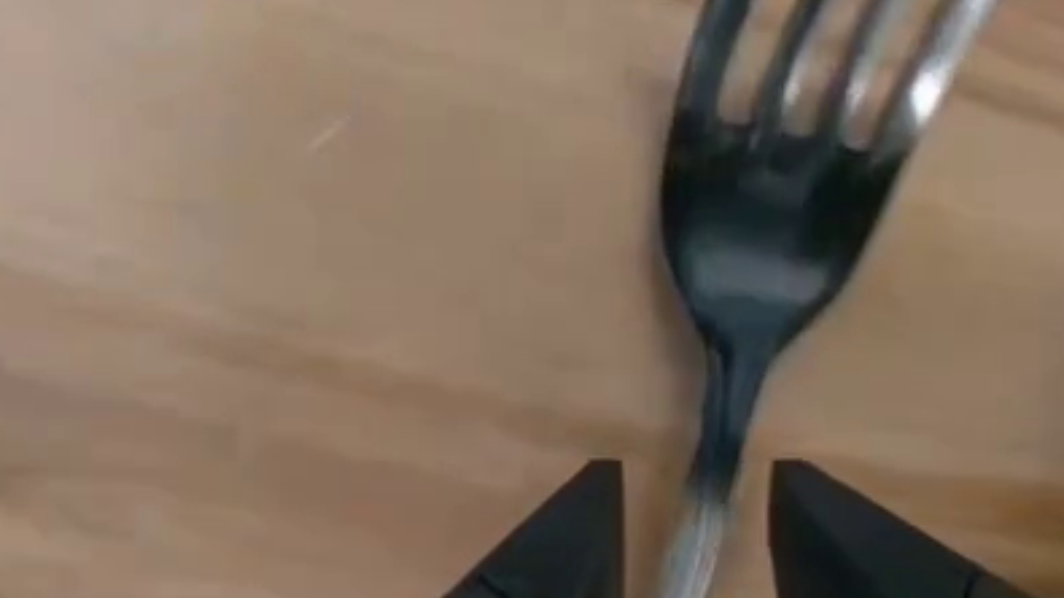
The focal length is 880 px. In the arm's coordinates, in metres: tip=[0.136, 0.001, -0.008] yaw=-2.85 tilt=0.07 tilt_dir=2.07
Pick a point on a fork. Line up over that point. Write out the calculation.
Fork: at (750, 262)
Where the gripper would land: (699, 468)
Offset right in the picture ≈ 0.005 m
Offset up in the picture ≈ 0.027 m
Picture right, in the arm's axes = (cos(yaw), sin(yaw)) = (cos(-2.85), sin(-2.85)) = (-0.958, -0.287)
Picture up, in the arm's axes = (-sin(yaw), cos(yaw)) = (0.287, -0.958)
Move = offset right * picture right + offset up * picture up = 0.005 * (-0.958, -0.287) + 0.027 * (0.287, -0.958) = (0.003, -0.027) m
New position = tip + move = (0.136, 0.001) + (0.003, -0.027) = (0.139, -0.026) m
Length of the move = sqrt(0.003^2 + (-0.027)^2) = 0.027 m
Lined up to begin with (within 0.02 m)? 0.027 >= 0.02, so no
